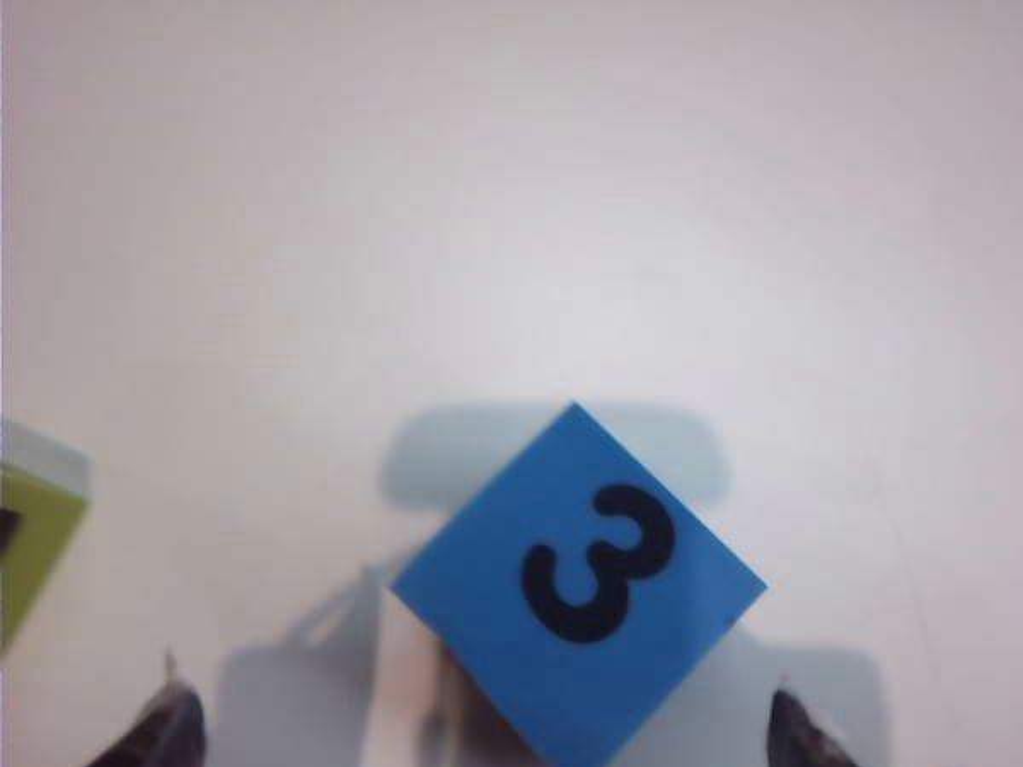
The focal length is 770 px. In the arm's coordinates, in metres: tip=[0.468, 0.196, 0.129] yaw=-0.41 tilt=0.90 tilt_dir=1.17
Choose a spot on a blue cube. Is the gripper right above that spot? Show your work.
Blue cube: at (582, 592)
Spot straight below the gripper: (511, 703)
Offset right in the image ≈ 0.012 m
Offset up in the image ≈ 0.019 m
Image right, in the arm's axes = (cos(yaw), sin(yaw)) = (cos(-0.41), sin(-0.41)) = (0.917, -0.399)
Image up, in the arm's axes = (-sin(yaw), cos(yaw)) = (0.399, 0.917)
Move = offset right × image right + offset up × image up = 0.012 × (0.917, -0.399) + 0.019 × (0.399, 0.917) = (0.019, 0.013) m
New position = tip + move = (0.468, 0.196) + (0.019, 0.013) = (0.487, 0.209) m
Distance to move = √(0.019² + 0.013²) = 0.023 m
Lined up (within 0.02 m)? 0.023 ≥ 0.02, so no
